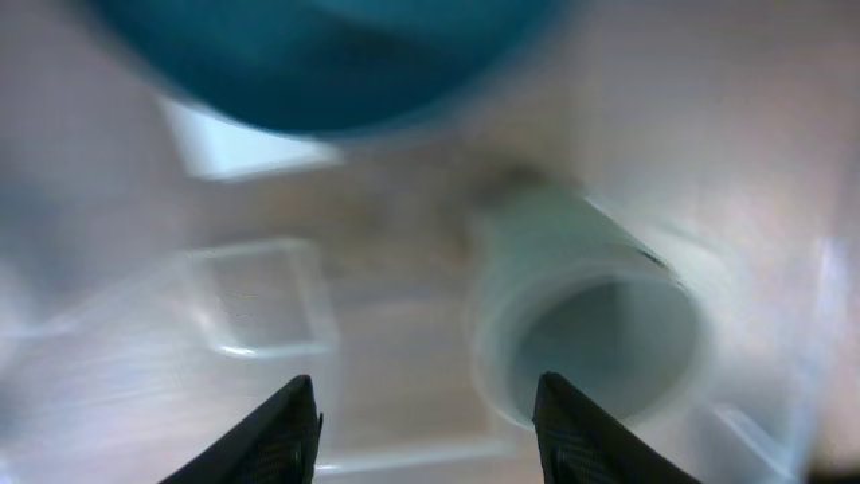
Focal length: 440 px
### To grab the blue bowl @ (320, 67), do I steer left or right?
left

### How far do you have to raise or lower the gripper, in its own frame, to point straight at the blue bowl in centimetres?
5.7 up

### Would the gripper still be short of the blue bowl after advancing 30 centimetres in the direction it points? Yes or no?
No.

